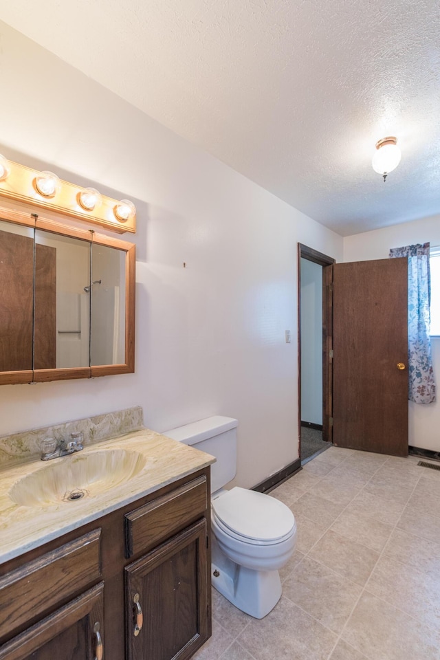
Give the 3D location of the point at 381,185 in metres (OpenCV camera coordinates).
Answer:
(1.27, -1.14, 2.29)

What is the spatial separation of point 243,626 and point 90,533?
39.5 inches

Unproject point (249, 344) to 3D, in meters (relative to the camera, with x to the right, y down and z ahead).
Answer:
(0.22, 0.11, 2.14)

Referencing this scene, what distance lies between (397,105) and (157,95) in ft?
3.93

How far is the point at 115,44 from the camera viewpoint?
115 cm

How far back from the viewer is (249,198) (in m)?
2.15

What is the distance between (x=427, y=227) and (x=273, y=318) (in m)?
2.04

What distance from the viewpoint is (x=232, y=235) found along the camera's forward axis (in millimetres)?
2010

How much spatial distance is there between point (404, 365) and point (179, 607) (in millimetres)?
2817

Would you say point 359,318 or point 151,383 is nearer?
point 151,383

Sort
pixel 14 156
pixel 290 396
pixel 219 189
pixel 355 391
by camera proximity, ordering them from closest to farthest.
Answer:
pixel 14 156, pixel 219 189, pixel 290 396, pixel 355 391

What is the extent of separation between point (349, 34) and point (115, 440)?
1895 millimetres

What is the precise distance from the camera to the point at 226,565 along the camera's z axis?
1466 mm

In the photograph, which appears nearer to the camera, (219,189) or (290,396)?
(219,189)

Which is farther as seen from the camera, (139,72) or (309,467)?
(309,467)

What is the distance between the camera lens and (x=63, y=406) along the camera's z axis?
1.22 m

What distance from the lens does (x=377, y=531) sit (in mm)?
1851

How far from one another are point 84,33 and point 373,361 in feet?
10.7

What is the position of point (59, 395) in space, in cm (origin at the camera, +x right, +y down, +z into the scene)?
(-67, 27, 121)

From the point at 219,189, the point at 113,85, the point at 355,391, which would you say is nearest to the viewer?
the point at 113,85

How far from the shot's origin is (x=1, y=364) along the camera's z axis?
1037 millimetres

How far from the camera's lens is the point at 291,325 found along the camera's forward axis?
2602 millimetres

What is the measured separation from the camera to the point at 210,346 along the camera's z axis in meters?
1.85
